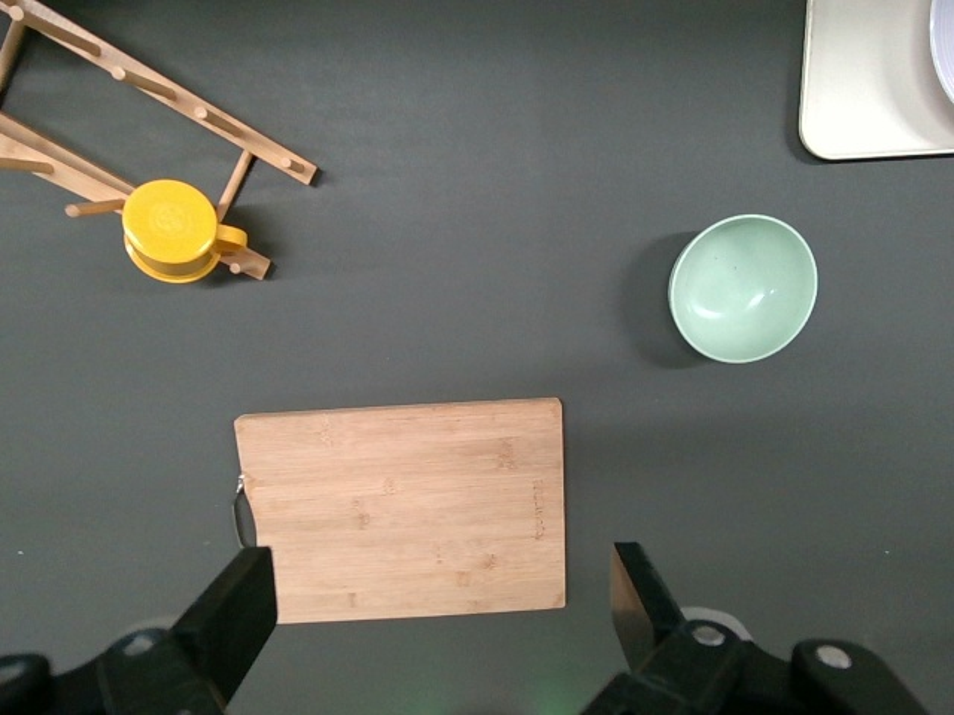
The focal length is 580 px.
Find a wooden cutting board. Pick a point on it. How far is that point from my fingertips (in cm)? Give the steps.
Where the fingertips would meet: at (445, 582), depth ≈ 16.4 cm
Wooden cutting board: at (419, 510), depth ≈ 60.5 cm
Forward = object depth - fingertip depth = 60.5 - 16.4 = 44.1 cm
Right of the fingertips ≈ -5.4 cm
Down from the fingertips ≈ 9.1 cm
Total distance = sqrt(forward^2 + right^2 + down^2) = sqrt(44.1^2 + (-5.4)^2 + 9.1^2) = 45.4 cm
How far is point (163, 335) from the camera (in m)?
0.573
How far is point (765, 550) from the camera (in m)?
0.637
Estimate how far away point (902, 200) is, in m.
0.558
